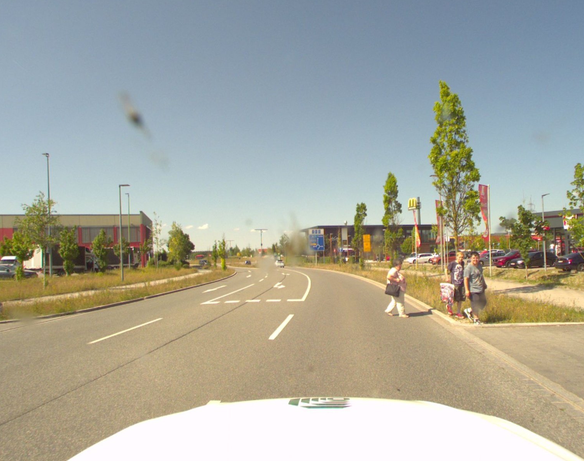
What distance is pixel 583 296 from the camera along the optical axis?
10616mm

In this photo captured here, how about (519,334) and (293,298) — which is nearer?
(519,334)

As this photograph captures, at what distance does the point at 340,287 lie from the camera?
60.3 feet

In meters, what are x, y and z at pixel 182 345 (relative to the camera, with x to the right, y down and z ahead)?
(-1.92, 2.03, 6.66)

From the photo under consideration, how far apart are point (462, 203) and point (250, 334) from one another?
8748 millimetres

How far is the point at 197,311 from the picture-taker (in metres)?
11.2

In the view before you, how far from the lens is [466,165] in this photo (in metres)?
12.0

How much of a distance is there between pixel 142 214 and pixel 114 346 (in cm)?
7737

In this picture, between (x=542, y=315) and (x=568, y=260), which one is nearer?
(x=542, y=315)

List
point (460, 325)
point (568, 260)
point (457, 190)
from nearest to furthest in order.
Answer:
1. point (460, 325)
2. point (457, 190)
3. point (568, 260)

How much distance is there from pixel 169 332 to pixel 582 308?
9.09 m

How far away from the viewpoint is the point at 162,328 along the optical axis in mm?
8540

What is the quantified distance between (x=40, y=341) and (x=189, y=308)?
4.67 meters

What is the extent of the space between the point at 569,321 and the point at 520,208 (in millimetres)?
17969

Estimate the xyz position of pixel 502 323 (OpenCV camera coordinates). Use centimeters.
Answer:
(427, 187, 723)

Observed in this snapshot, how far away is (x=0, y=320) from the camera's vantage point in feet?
37.2

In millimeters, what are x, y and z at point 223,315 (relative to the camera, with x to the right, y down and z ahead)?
(-1858, 2310, 10271)

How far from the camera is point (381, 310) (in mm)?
10338

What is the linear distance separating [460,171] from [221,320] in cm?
865

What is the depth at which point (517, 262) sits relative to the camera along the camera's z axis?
32.4 meters

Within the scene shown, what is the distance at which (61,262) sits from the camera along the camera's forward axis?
1354 inches

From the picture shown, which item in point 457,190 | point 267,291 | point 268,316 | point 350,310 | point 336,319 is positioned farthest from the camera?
point 267,291

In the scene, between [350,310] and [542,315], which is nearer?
[542,315]
